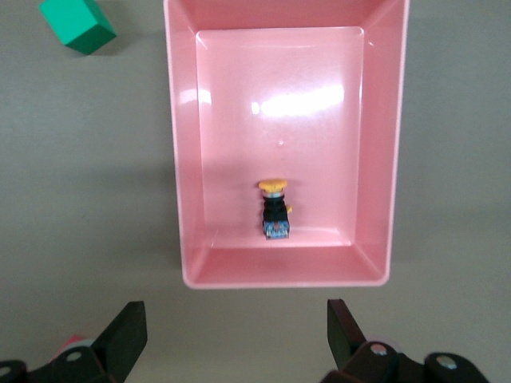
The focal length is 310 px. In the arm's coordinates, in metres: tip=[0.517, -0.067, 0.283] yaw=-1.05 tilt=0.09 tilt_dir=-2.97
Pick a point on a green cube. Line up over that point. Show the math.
Green cube: pixel (77, 24)
Spot straight below the gripper: (253, 195)
Offset right in the picture ≈ -0.195 m
Offset up in the picture ≈ 0.213 m
Picture right, in the arm's axes = (cos(yaw), sin(yaw)) = (cos(-1.05), sin(-1.05)) = (0.498, -0.867)
Picture up, in the arm's axes = (-sin(yaw), cos(yaw)) = (0.867, 0.498)
Move = offset right · picture right + offset up · picture up = -0.195 · (0.498, -0.867) + 0.213 · (0.867, 0.498) = (0.088, 0.275) m
Goal = tip + move = (0.517, -0.067) + (0.088, 0.275) = (0.605, 0.208) m
Length of the move = √(0.088² + 0.275²) = 0.289 m
Lined up before the move (within 0.02 m)? 0.289 ≥ 0.02, so no
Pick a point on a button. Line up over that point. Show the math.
Button: pixel (274, 209)
Spot straight below the gripper: (253, 195)
Offset right in the picture ≈ 0.028 m
Offset up in the picture ≈ -0.014 m
Picture right, in the arm's axes = (cos(yaw), sin(yaw)) = (cos(-1.05), sin(-1.05)) = (0.498, -0.867)
Picture up, in the arm's axes = (-sin(yaw), cos(yaw)) = (0.867, 0.498)
Move = offset right · picture right + offset up · picture up = 0.028 · (0.498, -0.867) + (-0.014) · (0.867, 0.498) = (0.002, -0.031) m
Goal = tip + move = (0.517, -0.067) + (0.002, -0.031) = (0.519, -0.098) m
Length of the move = √(0.002² + (-0.031)²) = 0.031 m
Lined up before the move (within 0.02 m)? 0.031 ≥ 0.02, so no
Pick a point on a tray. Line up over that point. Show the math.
Tray: pixel (182, 159)
Spot straight below the gripper: (253, 195)
Offset right in the picture ≈ -0.078 m
Offset up in the picture ≈ 0.060 m
Picture right, in the arm's axes = (cos(yaw), sin(yaw)) = (cos(-1.05), sin(-1.05)) = (0.498, -0.867)
Picture up, in the arm's axes = (-sin(yaw), cos(yaw)) = (0.867, 0.498)
Move = offset right · picture right + offset up · picture up = -0.078 · (0.498, -0.867) + 0.060 · (0.867, 0.498) = (0.013, 0.098) m
Goal = tip + move = (0.517, -0.067) + (0.013, 0.098) = (0.530, 0.031) m
Length of the move = √(0.013² + 0.098²) = 0.099 m
Lined up before the move (within 0.02 m)? 0.099 ≥ 0.02, so no
